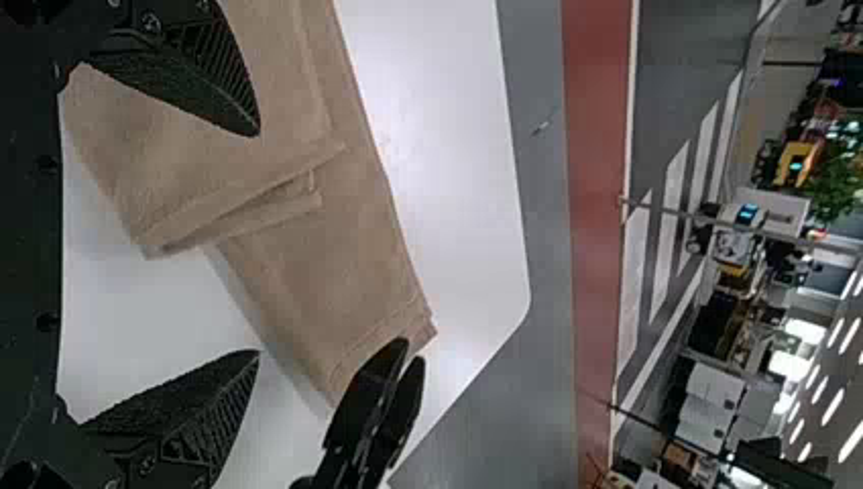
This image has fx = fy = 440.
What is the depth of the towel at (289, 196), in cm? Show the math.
True size ≈ 19.5 cm
Edges: (163, 256), (376, 155)
Size in the image = √((376 − 163)² + (256 − 155)²) = 236 px
Distance from the camera = focal length × true size / size in the image = 440 × 19.5 / 236 = 36.4 cm
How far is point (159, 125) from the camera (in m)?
0.29
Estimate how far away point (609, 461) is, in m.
5.91
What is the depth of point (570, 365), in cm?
368.7
